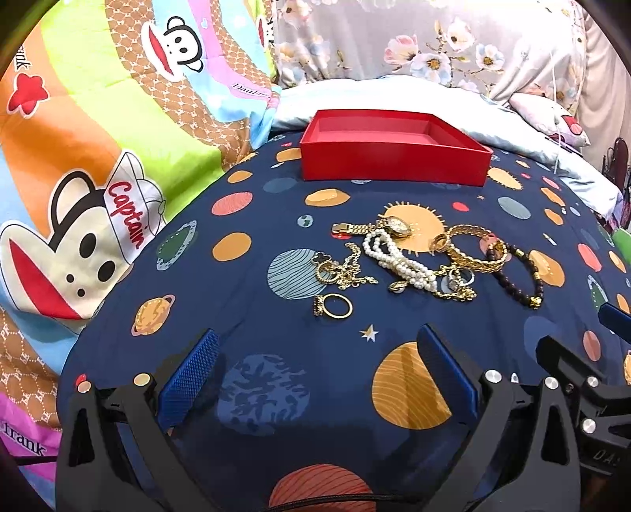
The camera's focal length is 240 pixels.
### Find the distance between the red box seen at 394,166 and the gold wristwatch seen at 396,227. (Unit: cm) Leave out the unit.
10.4

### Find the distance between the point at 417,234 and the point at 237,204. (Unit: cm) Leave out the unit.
19.0

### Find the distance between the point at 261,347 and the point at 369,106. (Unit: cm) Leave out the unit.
58.4

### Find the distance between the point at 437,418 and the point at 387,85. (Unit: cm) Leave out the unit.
121.9

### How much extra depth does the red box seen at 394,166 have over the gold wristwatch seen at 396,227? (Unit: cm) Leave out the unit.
6.2

